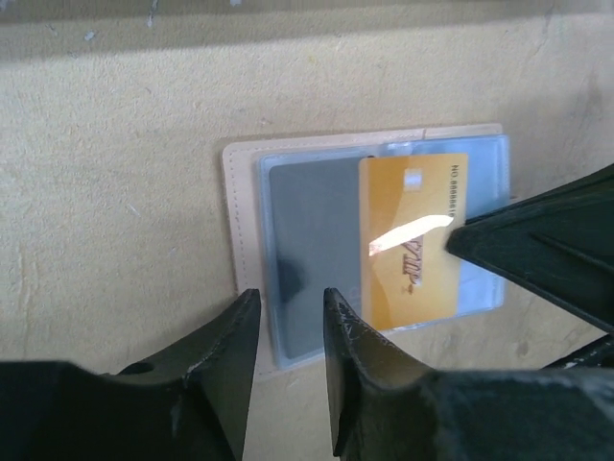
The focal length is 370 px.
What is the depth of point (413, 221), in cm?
17.7
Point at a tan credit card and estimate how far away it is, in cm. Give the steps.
Pixel: (414, 194)
Edge pixels: (413, 156), (413, 323)
Size in pixels = 323 − 156 = 167 px
Physical size ≈ 8.3 cm
Depth = focal length × physical size / size in pixels = 370 × 8.3 / 167 = 18.4 cm
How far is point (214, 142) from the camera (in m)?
0.144
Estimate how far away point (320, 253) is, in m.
0.169
